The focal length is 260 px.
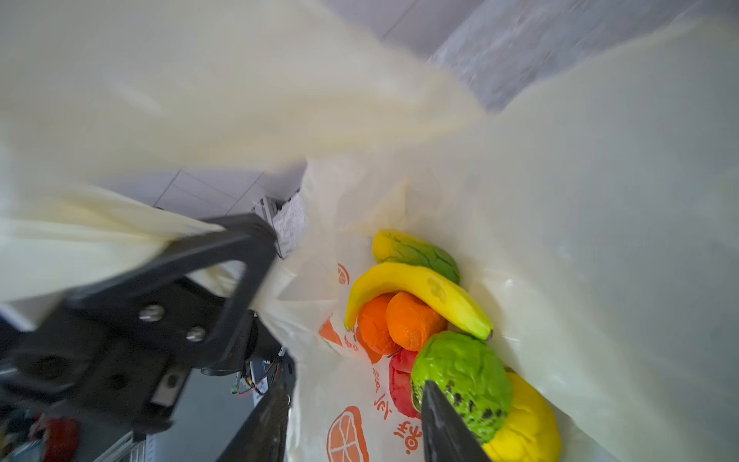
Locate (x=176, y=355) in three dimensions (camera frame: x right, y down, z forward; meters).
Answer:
(-0.094, 0.054, 0.133)

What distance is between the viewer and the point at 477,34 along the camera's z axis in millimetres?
400

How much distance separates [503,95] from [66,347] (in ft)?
1.49

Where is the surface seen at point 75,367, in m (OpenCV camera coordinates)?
(-0.118, 0.048, 0.107)

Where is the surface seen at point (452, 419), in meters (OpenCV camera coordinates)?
(0.026, 0.046, 0.073)

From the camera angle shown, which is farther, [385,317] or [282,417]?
[385,317]

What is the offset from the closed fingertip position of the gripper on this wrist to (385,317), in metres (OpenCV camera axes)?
(0.027, 0.019, 0.160)

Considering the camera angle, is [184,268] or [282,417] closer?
[282,417]

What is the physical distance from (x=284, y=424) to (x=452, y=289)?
156mm

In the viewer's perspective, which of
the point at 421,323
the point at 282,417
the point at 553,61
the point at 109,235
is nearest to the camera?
the point at 282,417

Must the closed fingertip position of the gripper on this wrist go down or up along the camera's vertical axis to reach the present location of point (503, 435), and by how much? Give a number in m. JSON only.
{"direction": "down", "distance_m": 0.075}

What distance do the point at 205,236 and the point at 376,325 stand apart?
0.19 meters

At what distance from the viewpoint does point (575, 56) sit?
0.31 m

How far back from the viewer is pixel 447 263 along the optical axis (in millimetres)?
256

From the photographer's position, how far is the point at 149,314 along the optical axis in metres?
0.12

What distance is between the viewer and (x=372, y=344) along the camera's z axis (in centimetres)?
25.8

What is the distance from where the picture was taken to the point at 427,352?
188mm

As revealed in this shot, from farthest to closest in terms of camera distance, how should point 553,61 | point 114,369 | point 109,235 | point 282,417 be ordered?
point 553,61, point 114,369, point 109,235, point 282,417

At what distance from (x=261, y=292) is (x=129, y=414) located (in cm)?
7.7

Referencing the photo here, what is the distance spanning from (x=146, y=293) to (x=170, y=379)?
0.05 m

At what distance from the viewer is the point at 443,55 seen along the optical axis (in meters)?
0.43

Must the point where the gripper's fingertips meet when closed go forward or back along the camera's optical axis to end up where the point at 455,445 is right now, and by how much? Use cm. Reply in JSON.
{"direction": "back", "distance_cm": 2.6}

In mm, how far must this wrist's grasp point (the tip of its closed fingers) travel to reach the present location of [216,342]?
83

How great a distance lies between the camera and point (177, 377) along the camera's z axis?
0.14 m

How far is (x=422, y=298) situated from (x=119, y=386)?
196 millimetres

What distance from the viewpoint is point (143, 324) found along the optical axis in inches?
4.65

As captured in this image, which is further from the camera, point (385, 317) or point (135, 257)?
point (385, 317)
